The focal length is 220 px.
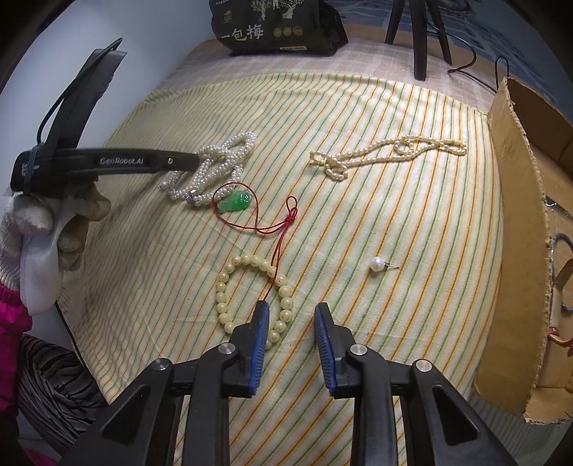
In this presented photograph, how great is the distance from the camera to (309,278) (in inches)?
5.41

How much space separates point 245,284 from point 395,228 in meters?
0.107

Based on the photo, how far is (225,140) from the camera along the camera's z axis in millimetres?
203

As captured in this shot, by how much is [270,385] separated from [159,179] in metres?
0.238

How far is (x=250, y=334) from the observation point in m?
0.086

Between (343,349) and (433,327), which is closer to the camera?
(343,349)

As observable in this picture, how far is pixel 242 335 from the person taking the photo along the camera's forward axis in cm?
8.6

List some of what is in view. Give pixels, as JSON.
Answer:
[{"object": "pearl necklace", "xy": [214, 165]}, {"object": "cardboard box", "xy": [519, 229]}, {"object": "thin seed-pearl strand", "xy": [387, 152]}, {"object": "cream bead bracelet", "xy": [250, 293]}]

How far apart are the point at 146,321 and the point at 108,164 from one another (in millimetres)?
141

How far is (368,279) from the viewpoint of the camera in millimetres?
127

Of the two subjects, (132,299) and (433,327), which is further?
(132,299)

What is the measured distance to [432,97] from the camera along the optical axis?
150 mm

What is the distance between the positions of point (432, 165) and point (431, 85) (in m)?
0.144

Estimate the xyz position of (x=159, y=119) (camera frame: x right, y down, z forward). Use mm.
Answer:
(-211, -212, 270)

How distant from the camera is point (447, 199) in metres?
0.124

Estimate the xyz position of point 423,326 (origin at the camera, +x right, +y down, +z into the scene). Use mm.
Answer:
(81, 46, 109)

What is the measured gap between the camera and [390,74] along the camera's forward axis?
0.179 metres

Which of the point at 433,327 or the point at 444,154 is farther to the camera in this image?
the point at 444,154
